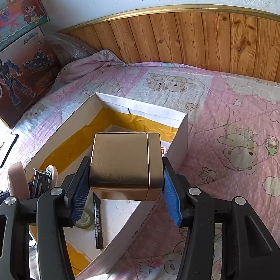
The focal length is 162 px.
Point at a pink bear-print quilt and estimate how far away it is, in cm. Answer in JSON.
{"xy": [256, 151], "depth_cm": 26.3}
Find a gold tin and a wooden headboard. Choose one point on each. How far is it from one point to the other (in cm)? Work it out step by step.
Gold tin: at (123, 161), depth ≈ 10.9 cm
Wooden headboard: at (230, 41), depth ≈ 38.8 cm
Gap in the image plane ≈ 43.5 cm
Depth gap = 38.8 − 10.9 = 27.9 cm
Straight-line distance = √(gap in the image plane² + depth gap²) = √(43.5² + 27.9²) = 51.7 cm
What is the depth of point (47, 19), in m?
0.69
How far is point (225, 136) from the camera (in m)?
0.32
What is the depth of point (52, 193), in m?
0.07
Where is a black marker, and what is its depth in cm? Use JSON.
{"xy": [98, 224], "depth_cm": 26.1}
